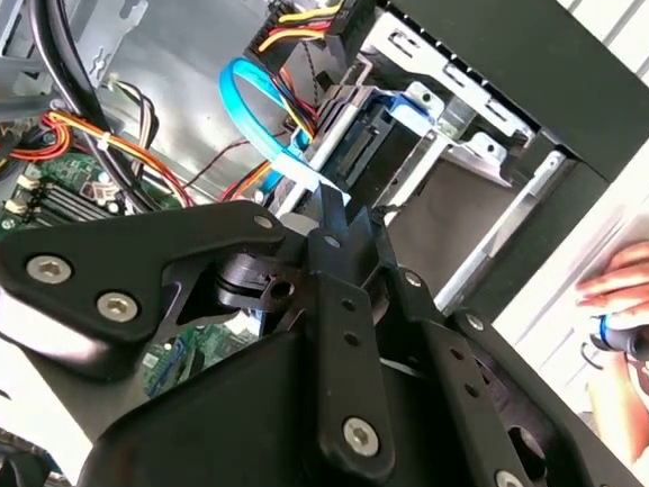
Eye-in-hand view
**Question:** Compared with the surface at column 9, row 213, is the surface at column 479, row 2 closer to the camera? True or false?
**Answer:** True.

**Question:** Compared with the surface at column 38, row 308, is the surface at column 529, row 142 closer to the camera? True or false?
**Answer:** False.

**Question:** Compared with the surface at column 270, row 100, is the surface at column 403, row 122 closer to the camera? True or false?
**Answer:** True.

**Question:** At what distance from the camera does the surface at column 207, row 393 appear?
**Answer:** 6.6 cm.

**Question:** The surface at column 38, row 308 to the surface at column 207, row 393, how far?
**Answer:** 2.7 cm.

